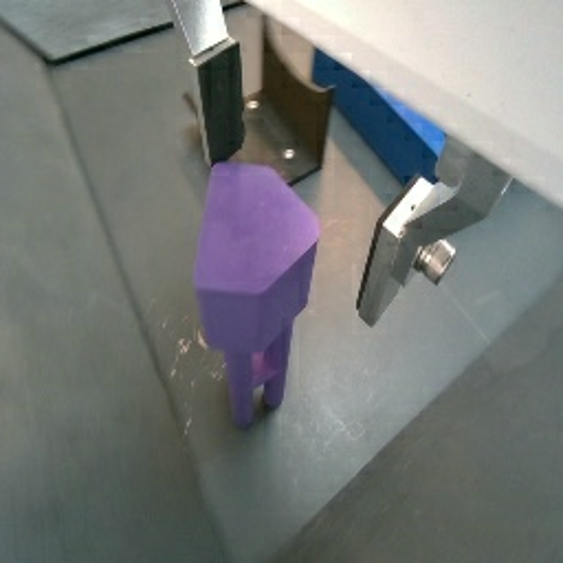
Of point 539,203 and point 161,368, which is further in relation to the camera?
point 539,203

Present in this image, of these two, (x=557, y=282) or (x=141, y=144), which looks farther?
(x=141, y=144)

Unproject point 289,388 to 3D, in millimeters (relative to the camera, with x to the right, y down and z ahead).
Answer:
(11, 63, 271)

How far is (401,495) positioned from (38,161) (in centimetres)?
36.0

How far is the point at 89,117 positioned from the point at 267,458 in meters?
0.356

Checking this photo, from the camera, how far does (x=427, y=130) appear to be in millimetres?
337

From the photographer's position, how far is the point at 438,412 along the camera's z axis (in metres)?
0.250

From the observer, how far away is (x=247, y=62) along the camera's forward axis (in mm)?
461

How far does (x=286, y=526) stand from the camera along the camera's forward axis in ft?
0.754

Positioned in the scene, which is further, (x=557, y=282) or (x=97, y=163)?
(x=97, y=163)

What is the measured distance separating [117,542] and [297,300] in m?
0.134

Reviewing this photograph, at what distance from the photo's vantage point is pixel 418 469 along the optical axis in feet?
0.715

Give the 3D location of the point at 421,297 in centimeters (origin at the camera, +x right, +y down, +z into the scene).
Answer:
(13.4, 1.1, 31.3)

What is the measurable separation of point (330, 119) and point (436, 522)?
0.339 m

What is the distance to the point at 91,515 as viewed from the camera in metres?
0.176

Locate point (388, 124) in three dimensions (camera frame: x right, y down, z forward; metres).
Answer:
(0.120, -0.126, 0.363)

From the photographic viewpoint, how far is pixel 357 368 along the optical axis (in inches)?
11.05

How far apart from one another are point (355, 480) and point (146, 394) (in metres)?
0.153

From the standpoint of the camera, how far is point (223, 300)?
5.22 inches

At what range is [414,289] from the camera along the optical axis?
12.46 inches

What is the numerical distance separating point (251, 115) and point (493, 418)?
12.87 inches

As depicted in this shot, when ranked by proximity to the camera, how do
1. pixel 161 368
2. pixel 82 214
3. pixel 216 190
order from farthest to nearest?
pixel 82 214, pixel 161 368, pixel 216 190

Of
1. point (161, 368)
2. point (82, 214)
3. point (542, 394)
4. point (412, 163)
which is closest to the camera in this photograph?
point (542, 394)
